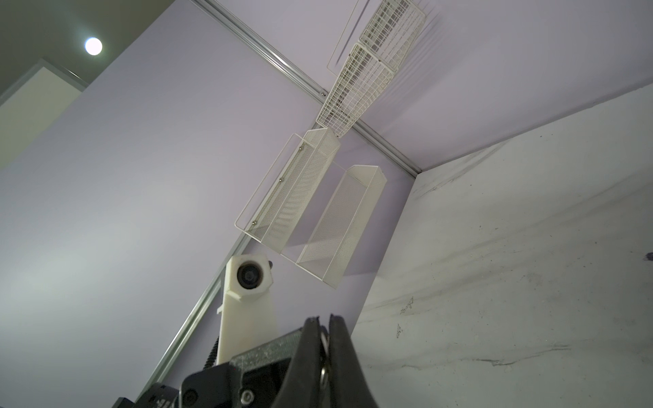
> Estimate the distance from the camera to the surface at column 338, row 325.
Around 3.3 inches.
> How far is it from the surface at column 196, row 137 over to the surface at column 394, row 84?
I get 22.2 inches.
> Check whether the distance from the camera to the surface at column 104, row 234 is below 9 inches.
no
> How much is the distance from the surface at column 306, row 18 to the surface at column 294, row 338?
Just about 26.8 inches.
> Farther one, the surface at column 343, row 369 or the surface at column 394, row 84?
The surface at column 394, row 84 is further.
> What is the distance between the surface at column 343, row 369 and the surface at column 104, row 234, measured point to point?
That's roughly 28.4 inches.
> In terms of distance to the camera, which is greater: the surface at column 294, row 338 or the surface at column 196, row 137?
The surface at column 196, row 137.
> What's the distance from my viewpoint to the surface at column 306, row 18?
I'd say 22.9 inches.
